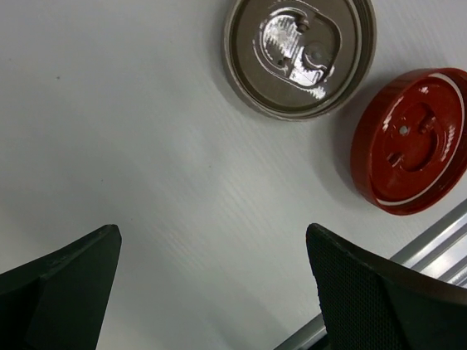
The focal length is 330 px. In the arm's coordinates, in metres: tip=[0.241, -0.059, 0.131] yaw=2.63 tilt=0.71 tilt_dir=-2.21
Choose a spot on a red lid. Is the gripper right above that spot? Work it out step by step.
Red lid: pixel (411, 140)
Spot straight below the gripper: (195, 190)
Gap right in the image ~ 0.174 m
Gap up in the image ~ 0.040 m
Image right, in the arm's axes = (cos(yaw), sin(yaw)) = (cos(2.63), sin(2.63)) = (-0.872, 0.490)
Image up, in the arm's axes = (-sin(yaw), cos(yaw)) = (-0.490, -0.872)
Move = gap right * image right + gap up * image up = 0.174 * (-0.872, 0.490) + 0.040 * (-0.490, -0.872) = (-0.171, 0.050) m
Target = tip + move = (0.241, -0.059) + (-0.171, 0.050) = (0.070, -0.009) m
Length of the move = sqrt((-0.171)**2 + 0.050**2) = 0.178 m
Lined up (within 0.02 m)? 0.178 >= 0.02, so no
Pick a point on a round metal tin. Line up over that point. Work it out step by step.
Round metal tin: pixel (299, 49)
Spot straight below the gripper: (195, 190)
Gap right in the image ~ 0.080 m
Gap up in the image ~ 0.109 m
Image right, in the arm's axes = (cos(yaw), sin(yaw)) = (cos(2.63), sin(2.63)) = (-0.872, 0.490)
Image up, in the arm's axes = (-sin(yaw), cos(yaw)) = (-0.490, -0.872)
Move = gap right * image right + gap up * image up = 0.080 * (-0.872, 0.490) + 0.109 * (-0.490, -0.872) = (-0.123, -0.056) m
Target = tip + move = (0.241, -0.059) + (-0.123, -0.056) = (0.118, -0.115) m
Length of the move = sqrt((-0.123)**2 + (-0.056)**2) = 0.135 m
Lined up already (within 0.02 m)? 0.135 >= 0.02, so no
